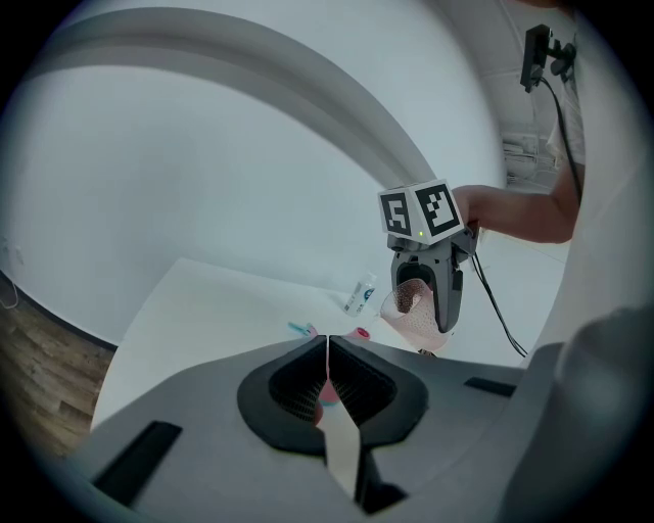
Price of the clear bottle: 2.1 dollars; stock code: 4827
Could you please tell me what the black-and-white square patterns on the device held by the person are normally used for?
Such patterns are normally used to help cameras track an object's position and orientation.

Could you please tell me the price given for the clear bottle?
The price given for the clear bottle is 2.1 dollars.

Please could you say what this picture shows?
It shows a wide-angle view past a gripper's dark jaws towards a white table, where a person is holding another gripper device near a pink container.

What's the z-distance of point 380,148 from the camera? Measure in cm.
59.6 centimeters

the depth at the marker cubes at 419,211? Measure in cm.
14.4 centimeters

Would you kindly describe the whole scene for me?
A gripper's dark jaws are in the foreground, facing a white table against a curved white wall. On the right, a person's arm holds a grey gripper device with black-and-white square markers, next to a pink speckled container. A few small items rest on the table, and a wood-look floor is visible at the lower left.

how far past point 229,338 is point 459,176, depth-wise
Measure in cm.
44.5 centimeters

